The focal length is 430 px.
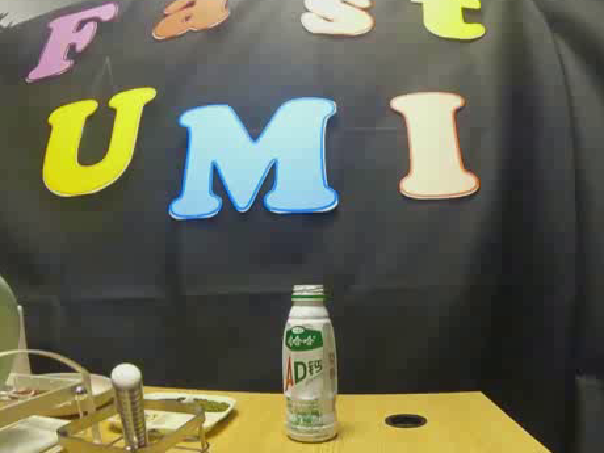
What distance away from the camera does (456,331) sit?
2.511ft

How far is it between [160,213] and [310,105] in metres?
0.406

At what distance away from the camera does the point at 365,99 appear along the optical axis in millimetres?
913

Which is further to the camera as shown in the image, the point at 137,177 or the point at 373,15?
the point at 373,15

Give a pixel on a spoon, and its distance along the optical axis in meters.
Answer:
[128,410], 0.183 meters

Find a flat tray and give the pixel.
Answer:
(191, 407)

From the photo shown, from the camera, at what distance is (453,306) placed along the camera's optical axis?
30.67 inches

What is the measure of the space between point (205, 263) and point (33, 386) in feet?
1.520

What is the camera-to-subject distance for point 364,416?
1.741 ft

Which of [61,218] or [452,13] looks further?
[452,13]

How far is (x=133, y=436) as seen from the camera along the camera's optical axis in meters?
0.190

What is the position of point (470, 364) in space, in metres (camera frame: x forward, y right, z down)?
(0.745, 0.326, 0.298)

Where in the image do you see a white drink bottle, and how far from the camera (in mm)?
[311,364], 452 mm

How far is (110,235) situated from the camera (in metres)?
0.873

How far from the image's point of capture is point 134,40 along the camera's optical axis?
1.010m

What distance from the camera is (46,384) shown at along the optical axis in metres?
0.420

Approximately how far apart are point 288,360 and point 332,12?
38.71 inches

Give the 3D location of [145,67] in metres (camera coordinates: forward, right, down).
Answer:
(0.977, -0.402, -0.481)

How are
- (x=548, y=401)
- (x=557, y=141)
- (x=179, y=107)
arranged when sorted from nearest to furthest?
(x=548, y=401), (x=557, y=141), (x=179, y=107)

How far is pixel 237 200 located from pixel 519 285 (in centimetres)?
60.1
